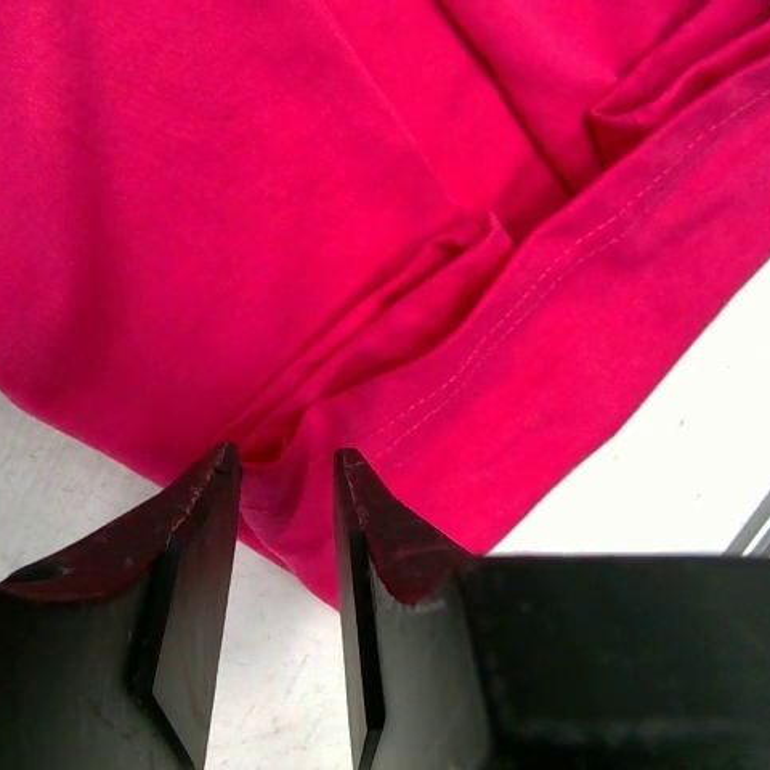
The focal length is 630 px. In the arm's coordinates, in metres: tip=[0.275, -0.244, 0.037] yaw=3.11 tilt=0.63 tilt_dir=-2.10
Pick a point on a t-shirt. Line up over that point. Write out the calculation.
T-shirt: pixel (207, 193)
Going straight down, the gripper lands at: (265, 434)
Gap right in the image ≈ -0.011 m
Gap up in the image ≈ 0.060 m
Image right, in the arm's axes = (cos(yaw), sin(yaw)) = (cos(3.11), sin(3.11)) = (-1.000, 0.032)
Image up, in the arm's axes = (-sin(yaw), cos(yaw)) = (-0.032, -1.000)
Move = gap right · image right + gap up · image up = -0.011 · (-1.000, 0.032) + 0.060 · (-0.032, -1.000) = (0.009, -0.060) m
Target = tip + move = (0.275, -0.244) + (0.009, -0.060) = (0.284, -0.304) m
Length of the move = √(0.009² + (-0.060)²) = 0.061 m
Lined up before moving (within 0.02 m)? 0.061 ≥ 0.02, so no
